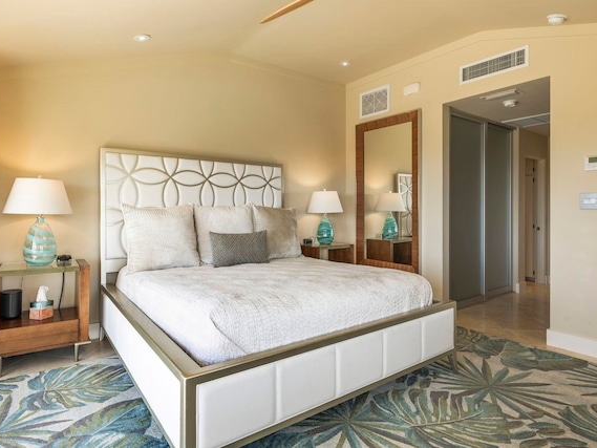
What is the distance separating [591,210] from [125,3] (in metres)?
3.90

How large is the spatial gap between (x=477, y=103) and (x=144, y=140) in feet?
11.7

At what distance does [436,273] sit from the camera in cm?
442

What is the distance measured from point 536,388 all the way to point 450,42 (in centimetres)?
336

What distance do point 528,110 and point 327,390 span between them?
14.1ft

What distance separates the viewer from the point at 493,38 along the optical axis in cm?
382

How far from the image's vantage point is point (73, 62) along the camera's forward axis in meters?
3.36

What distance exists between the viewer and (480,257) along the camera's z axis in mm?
5185

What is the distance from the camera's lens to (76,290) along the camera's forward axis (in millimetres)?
3429

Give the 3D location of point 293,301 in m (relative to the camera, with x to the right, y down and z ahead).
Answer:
(-0.03, 0.42, 2.10)

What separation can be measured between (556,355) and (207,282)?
9.64 feet

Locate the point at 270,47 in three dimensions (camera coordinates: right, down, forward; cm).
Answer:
(-31, -189, 413)

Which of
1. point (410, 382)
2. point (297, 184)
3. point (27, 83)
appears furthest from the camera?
point (297, 184)

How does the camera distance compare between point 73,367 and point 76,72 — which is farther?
point 76,72

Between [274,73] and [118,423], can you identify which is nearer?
[118,423]

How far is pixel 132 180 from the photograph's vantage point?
358cm

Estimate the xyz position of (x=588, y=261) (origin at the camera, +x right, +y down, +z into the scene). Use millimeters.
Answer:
(2409, 315, 3298)

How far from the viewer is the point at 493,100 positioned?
4.23 meters

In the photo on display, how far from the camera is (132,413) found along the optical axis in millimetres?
2206

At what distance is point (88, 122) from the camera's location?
136 inches

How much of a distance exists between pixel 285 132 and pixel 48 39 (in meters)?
2.64

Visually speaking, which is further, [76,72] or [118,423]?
[76,72]

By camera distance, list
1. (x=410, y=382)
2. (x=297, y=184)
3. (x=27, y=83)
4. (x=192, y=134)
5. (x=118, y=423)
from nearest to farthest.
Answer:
(x=118, y=423) → (x=410, y=382) → (x=27, y=83) → (x=192, y=134) → (x=297, y=184)
